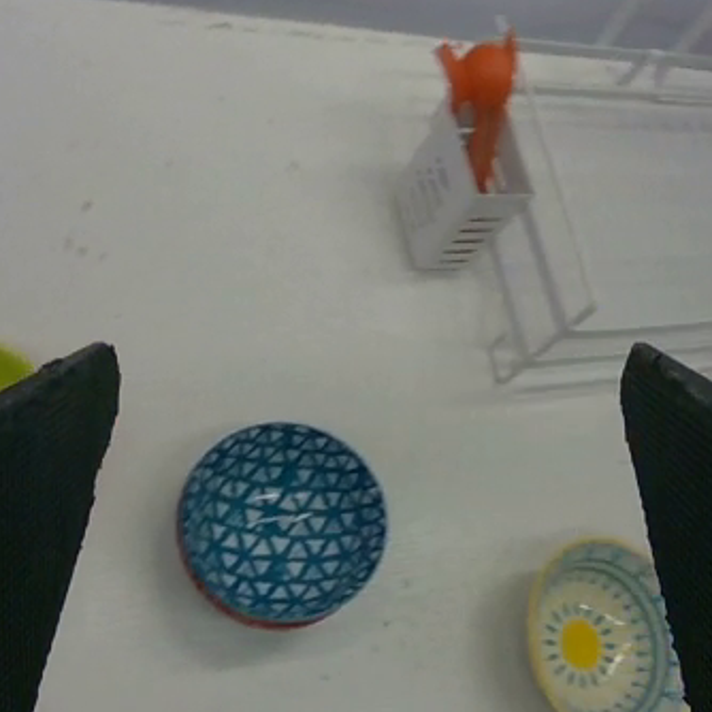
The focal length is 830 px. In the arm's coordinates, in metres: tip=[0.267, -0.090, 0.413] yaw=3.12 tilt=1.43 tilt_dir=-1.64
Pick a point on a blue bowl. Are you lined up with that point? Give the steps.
Blue bowl: at (280, 504)
Spot straight below the gripper: (149, 671)
Error right in the picture ≈ 0.063 m
Error up in the picture ≈ 0.095 m
Picture right, in the arm's axes = (cos(yaw), sin(yaw)) = (cos(3.12), sin(3.12)) = (-1.000, 0.022)
Picture up, in the arm's axes = (-sin(yaw), cos(yaw)) = (-0.022, -1.000)
Move = error right × picture right + error up × picture up = 0.063 × (-1.000, 0.022) + 0.095 × (-0.022, -1.000) = (-0.065, -0.094) m
Goal = tip + move = (0.267, -0.090) + (-0.065, -0.094) = (0.202, -0.184) m
Length of the move = √((-0.065)² + (-0.094)²) = 0.114 m
Lined up (within 0.02 m)? 0.114 ≥ 0.02, so no
